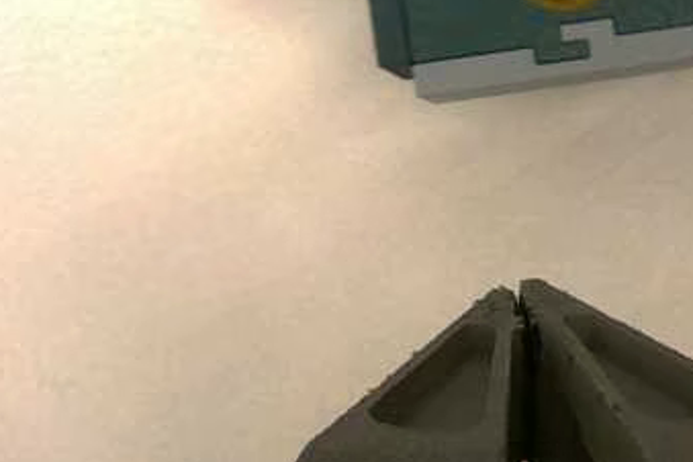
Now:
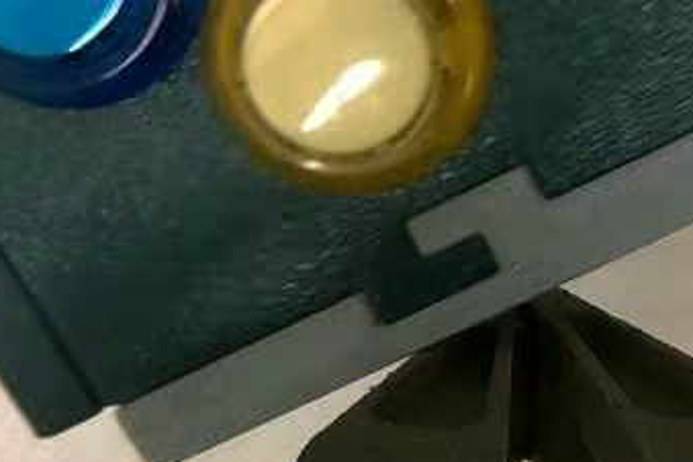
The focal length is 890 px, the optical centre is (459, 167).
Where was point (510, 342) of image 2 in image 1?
on the gripper
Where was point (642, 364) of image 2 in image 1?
on the gripper
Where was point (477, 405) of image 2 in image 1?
on the gripper
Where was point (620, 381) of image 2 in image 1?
on the gripper
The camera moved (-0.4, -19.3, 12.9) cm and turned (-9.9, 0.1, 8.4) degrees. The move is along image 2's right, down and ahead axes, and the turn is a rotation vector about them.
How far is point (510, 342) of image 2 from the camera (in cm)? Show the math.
In image 1: it moves with the camera, so can't triangulate
Estimated depth ≈ 11.3 cm
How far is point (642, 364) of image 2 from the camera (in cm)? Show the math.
In image 1: it moves with the camera, so can't triangulate
Estimated depth ≈ 10.3 cm
